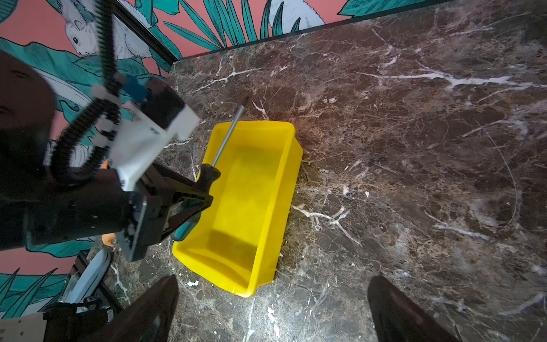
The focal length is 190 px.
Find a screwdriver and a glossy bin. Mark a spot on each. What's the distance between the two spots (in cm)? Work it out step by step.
Screwdriver: pixel (209, 173), depth ≈ 24.4 cm
Glossy bin: pixel (230, 248), depth ≈ 35.4 cm
Offset in the image plane ≈ 12.8 cm
Depth offset = 35.4 - 24.4 = 11.0 cm
Straight-line distance = √(offset in the image plane² + depth offset²) = √(12.8² + 11.0²) = 16.9 cm
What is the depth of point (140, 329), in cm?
7.2
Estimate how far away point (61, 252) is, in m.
0.587
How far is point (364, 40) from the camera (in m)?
0.356
